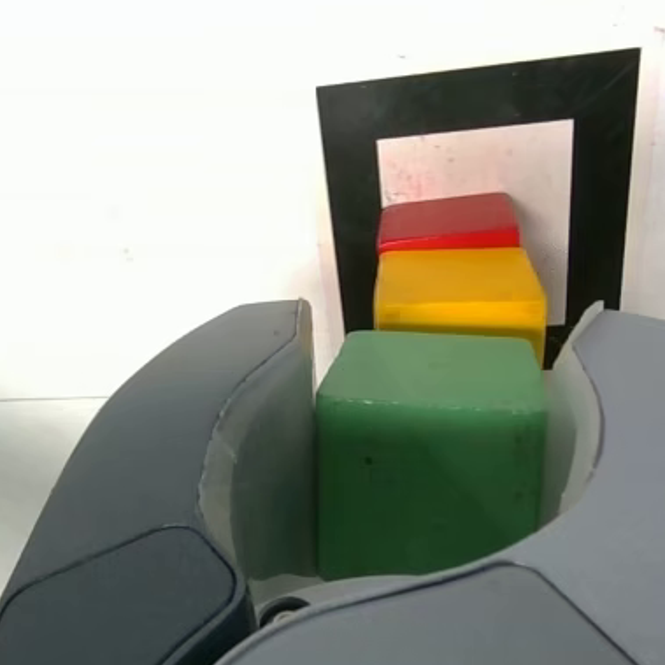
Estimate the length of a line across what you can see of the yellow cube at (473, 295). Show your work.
Actual span: about 4.3 cm
Edges: (378, 282), (546, 306)
Span in the image = sqrt((546 - 378)^2 + (306 - 282)^2) = 170 px
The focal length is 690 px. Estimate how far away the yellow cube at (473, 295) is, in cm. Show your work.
Distance from the camera = focal length * actual span / span in the image = 690 * 4.3 / 170 = 17.5 cm
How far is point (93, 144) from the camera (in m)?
0.238
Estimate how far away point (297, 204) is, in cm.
23.8
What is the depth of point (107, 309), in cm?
26.8
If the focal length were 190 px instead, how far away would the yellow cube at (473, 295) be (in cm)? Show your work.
Distance from the camera = focal length * actual span / span in the image = 190 * 4.3 / 170 = 4.8 cm
